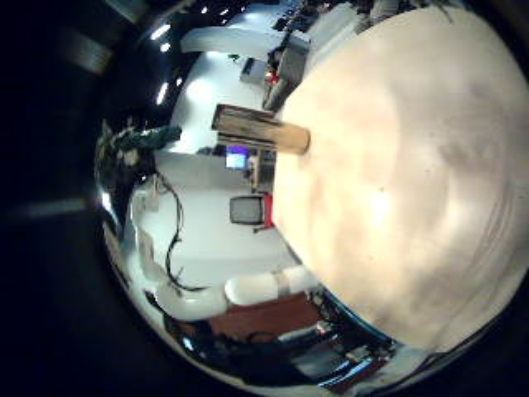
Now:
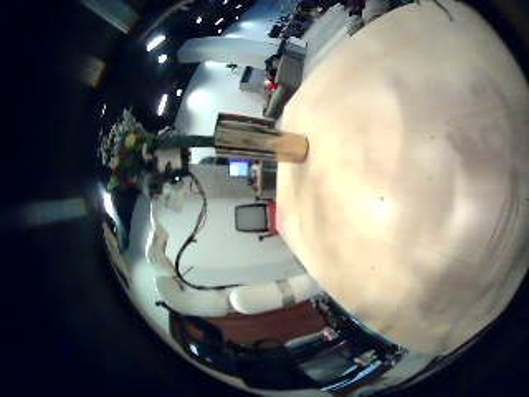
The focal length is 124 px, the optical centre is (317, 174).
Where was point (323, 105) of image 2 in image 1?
[326, 98]
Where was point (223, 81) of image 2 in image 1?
[224, 72]
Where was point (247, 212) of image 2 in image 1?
[242, 204]
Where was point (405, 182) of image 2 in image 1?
[404, 175]
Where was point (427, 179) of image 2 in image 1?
[425, 172]
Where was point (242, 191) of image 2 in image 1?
[238, 182]
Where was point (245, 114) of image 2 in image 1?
[244, 106]
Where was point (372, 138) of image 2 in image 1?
[374, 132]
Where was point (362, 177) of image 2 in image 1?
[363, 169]
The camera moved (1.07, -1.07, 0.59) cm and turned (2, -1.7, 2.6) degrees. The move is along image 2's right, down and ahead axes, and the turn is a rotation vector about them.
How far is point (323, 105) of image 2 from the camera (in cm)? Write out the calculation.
Match in image 1: (326, 98)
Lens distortion: too large to triangulate
Depth ≈ 34.3 cm
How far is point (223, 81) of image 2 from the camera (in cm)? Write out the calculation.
Match in image 1: (224, 72)
Lens distortion: too large to triangulate
Depth ≈ 271.9 cm
